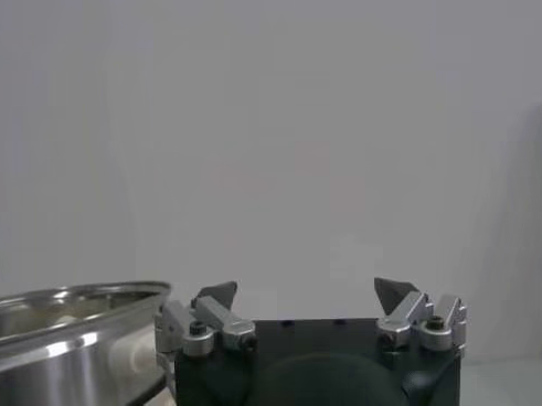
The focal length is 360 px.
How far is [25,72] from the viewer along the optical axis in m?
0.64

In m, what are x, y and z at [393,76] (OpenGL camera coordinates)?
(0.203, 0.209, -0.590)

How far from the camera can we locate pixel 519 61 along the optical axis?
1.877 feet

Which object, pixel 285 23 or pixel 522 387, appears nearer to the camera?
pixel 522 387

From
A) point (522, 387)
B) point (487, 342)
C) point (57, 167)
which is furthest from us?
point (57, 167)

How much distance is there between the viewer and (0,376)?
21.1 centimetres

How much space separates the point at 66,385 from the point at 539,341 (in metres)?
0.66

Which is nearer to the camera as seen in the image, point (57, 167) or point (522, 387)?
point (522, 387)

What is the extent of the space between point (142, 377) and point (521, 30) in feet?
2.37

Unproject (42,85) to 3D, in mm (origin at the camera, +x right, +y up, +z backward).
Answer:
(-380, 196, -633)

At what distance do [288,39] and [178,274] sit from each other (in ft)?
1.41

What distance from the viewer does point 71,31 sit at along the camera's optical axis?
631 mm

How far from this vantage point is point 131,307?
0.27 metres

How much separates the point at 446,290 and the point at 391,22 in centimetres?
45.1

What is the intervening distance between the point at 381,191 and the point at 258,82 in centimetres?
27.2

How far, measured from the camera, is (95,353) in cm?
24.3

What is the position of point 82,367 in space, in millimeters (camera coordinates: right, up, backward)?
(-120, -105, -237)

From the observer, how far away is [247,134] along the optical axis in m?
0.61

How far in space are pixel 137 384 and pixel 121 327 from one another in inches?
1.67

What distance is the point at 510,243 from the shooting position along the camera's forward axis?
562 millimetres

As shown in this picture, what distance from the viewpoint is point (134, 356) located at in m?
0.25

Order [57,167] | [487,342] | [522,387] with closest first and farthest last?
[522,387] → [487,342] → [57,167]

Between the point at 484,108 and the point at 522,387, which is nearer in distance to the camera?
the point at 522,387
